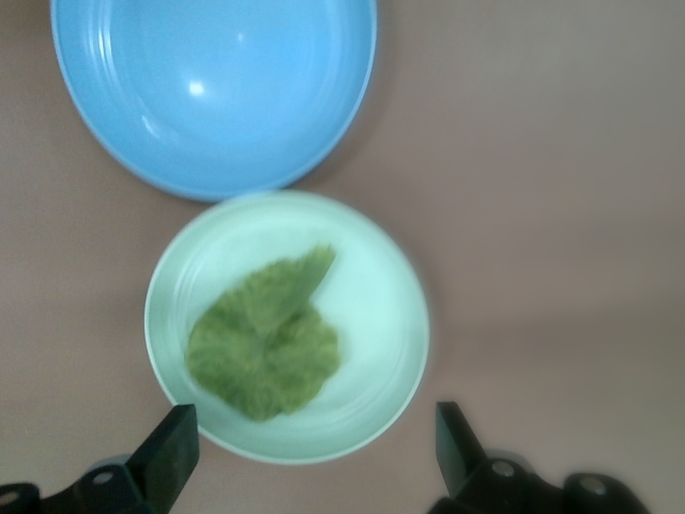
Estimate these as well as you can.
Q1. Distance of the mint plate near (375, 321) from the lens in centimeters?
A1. approx. 29.4 centimetres

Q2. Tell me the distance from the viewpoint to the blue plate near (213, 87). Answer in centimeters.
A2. approx. 27.4 centimetres

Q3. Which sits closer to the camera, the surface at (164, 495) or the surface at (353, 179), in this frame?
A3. the surface at (164, 495)

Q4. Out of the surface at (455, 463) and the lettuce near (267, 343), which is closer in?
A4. the surface at (455, 463)

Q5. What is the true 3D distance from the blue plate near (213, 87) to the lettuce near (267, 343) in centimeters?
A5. approx. 17.8 centimetres

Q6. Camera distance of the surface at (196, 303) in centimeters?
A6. approx. 29.6 centimetres

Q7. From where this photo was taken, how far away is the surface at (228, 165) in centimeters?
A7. approx. 27.7 centimetres

